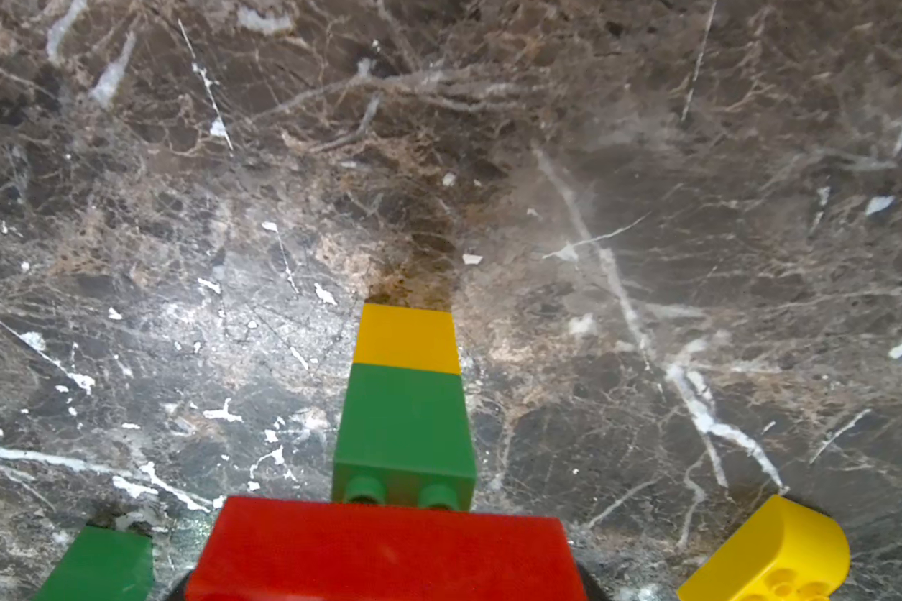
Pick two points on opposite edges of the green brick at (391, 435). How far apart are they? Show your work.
Actual size ≈ 3.1 cm
Edge pixels: (338, 431), (470, 441)
Apparent size = √((470 − 338)² + (441 − 431)²) = 132 px
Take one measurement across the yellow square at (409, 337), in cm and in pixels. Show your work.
Actual size ≈ 3.1 cm
Edge pixels: (358, 332), (456, 343)
Apparent size = √((456 − 358)² + (343 − 332)²) = 99 px
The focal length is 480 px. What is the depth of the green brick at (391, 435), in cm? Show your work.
Distance = focal length × actual size / apparent size = 480 × 3.1 / 132 = 11.3 cm
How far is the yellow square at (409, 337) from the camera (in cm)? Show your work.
Distance = focal length × actual size / apparent size = 480 × 3.1 / 99 = 15.0 cm
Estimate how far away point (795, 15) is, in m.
0.13
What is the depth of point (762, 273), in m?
0.16
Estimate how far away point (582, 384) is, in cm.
18.2
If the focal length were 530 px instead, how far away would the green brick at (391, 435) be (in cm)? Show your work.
Distance = focal length × actual size / apparent size = 530 × 3.1 / 132 = 12.4 cm
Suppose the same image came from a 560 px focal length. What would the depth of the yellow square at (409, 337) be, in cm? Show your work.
Distance = focal length × actual size / apparent size = 560 × 3.1 / 99 = 17.5 cm
